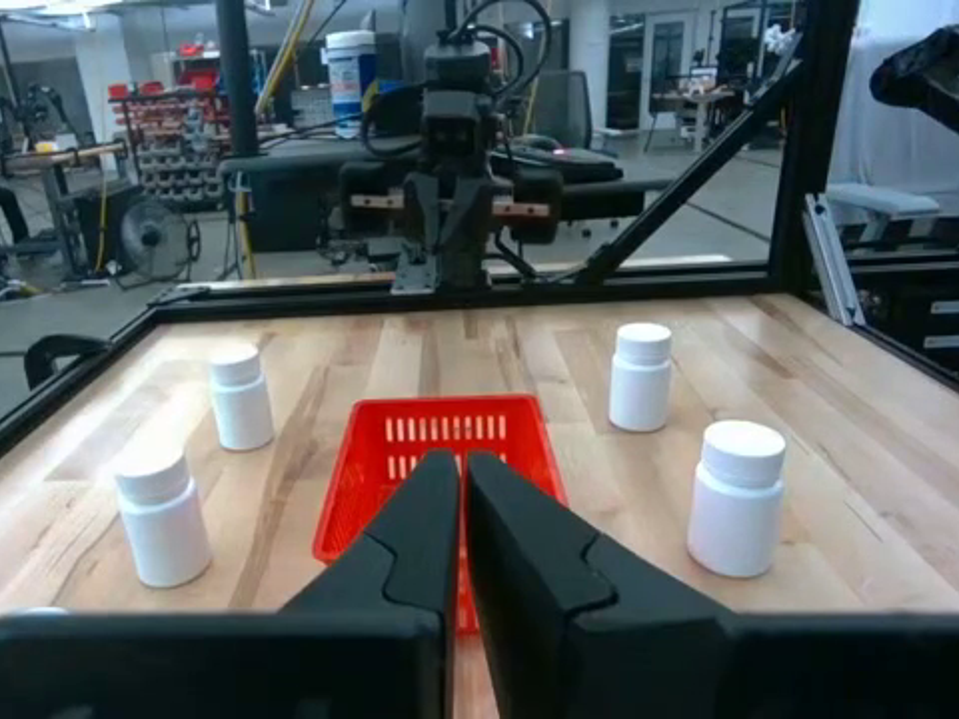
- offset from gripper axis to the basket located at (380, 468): left by 2.2 centimeters, down by 11.5 centimeters
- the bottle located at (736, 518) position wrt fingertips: right by 12.7 centimeters, down by 9.4 centimeters, forward by 13.2 centimeters
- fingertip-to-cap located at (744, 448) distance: 19.9 centimeters
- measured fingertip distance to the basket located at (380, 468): 24.1 centimeters
